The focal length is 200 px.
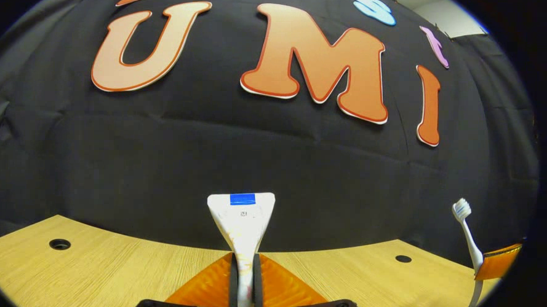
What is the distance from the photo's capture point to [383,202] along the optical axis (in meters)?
0.495

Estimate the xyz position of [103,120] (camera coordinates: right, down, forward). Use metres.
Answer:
(-0.396, -0.105, 0.332)

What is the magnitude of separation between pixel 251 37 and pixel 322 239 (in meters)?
0.605

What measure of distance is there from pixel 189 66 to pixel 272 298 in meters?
0.459

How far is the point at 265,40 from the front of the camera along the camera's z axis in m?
0.394

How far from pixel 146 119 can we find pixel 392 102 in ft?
2.062

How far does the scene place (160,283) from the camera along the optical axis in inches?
8.99

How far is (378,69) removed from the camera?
0.453m

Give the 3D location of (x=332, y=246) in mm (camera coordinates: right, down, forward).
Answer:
(179, 292, 485)

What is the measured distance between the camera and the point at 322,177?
449mm

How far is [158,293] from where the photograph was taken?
0.654 ft

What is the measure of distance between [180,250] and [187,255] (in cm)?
3.2

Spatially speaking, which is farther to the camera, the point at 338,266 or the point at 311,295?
the point at 338,266

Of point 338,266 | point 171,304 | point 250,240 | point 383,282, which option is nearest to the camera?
point 171,304

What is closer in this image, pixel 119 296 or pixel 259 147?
pixel 119 296

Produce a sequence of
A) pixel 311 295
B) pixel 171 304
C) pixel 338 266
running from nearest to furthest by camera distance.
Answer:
pixel 171 304 → pixel 311 295 → pixel 338 266

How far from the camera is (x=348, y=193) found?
18.42 inches

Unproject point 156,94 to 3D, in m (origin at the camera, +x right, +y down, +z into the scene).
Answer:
(-0.247, -0.153, 0.357)

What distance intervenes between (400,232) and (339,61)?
638 mm

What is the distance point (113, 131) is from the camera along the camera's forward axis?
1.118 ft

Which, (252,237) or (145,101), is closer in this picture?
(252,237)

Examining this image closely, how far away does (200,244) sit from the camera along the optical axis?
15.93 inches

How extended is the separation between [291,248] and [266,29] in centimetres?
63.3
